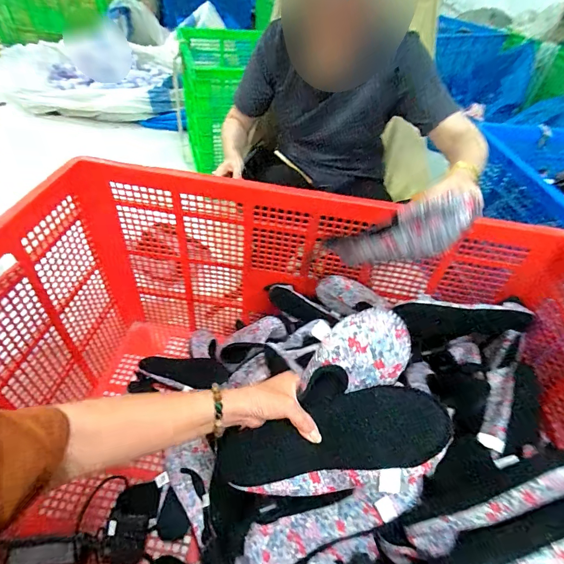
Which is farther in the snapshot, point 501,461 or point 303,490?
point 501,461

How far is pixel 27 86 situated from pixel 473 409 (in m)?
2.669

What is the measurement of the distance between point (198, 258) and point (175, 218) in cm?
13.0

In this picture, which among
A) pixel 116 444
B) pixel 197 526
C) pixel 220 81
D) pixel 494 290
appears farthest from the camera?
pixel 220 81

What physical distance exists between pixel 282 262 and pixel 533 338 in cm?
56.4

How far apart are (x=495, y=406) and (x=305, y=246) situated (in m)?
0.481

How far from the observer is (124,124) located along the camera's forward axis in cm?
207.8

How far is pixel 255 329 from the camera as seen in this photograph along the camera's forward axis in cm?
80.2

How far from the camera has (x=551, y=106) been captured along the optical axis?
82.05 inches

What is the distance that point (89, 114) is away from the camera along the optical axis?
206.7 cm

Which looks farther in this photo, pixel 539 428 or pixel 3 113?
pixel 3 113

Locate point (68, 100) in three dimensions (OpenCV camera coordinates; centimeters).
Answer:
(-122.8, -104.5, 203.9)

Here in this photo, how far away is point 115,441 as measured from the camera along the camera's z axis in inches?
14.95

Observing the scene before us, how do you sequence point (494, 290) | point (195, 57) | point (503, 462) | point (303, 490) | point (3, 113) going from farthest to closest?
point (3, 113) → point (195, 57) → point (494, 290) → point (503, 462) → point (303, 490)

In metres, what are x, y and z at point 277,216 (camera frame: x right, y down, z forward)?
(-0.009, -0.137, 0.746)

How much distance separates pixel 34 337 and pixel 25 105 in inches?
81.22

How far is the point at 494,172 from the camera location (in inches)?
40.79

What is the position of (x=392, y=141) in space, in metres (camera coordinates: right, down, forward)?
(0.346, -0.441, 1.109)

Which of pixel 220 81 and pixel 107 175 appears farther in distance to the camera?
pixel 220 81

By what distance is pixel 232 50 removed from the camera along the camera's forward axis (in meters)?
1.864

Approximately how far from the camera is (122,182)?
0.724 m

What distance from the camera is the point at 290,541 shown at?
0.500 metres

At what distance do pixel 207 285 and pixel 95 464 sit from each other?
59.6 centimetres
